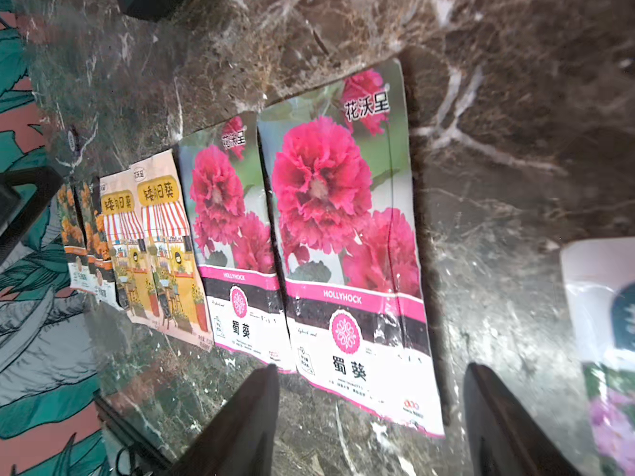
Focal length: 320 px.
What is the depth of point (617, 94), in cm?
10.4
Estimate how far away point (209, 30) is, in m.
0.227
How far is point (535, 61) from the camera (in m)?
0.116
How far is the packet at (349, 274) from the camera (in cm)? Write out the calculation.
Physical span ≈ 17.3 cm
Opposite edges: (328, 85), (365, 409)
Span in pixels = √((365 − 328)² + (409 − 85)²) = 326 px
Depth = focal length × physical span / span in pixels = 320 × 17.3 / 326 = 17.0 cm
